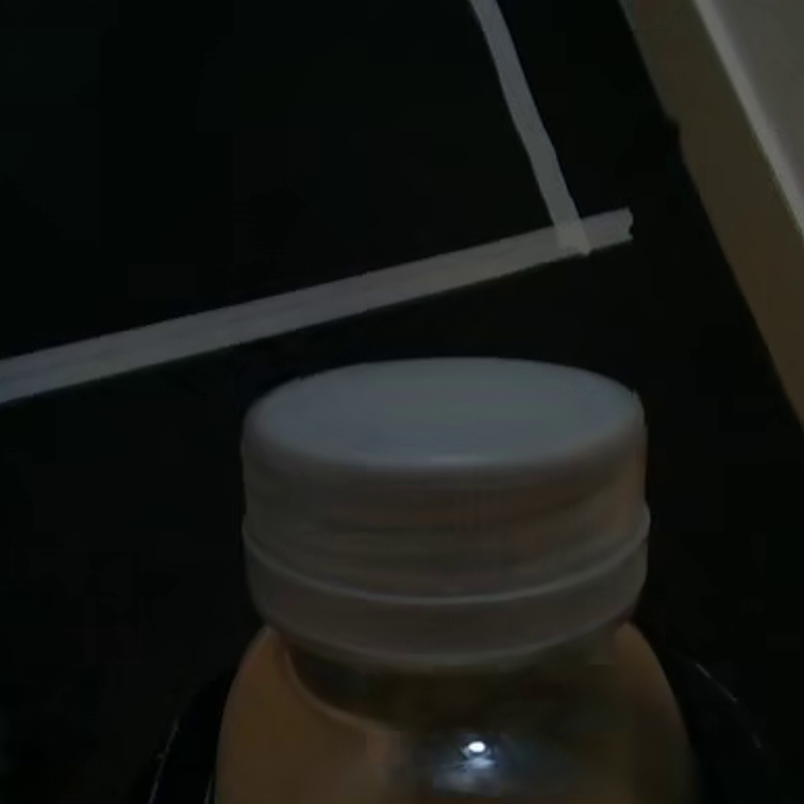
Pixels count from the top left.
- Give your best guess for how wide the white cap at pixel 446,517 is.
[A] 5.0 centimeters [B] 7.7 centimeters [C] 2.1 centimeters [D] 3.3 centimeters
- [D] 3.3 centimeters
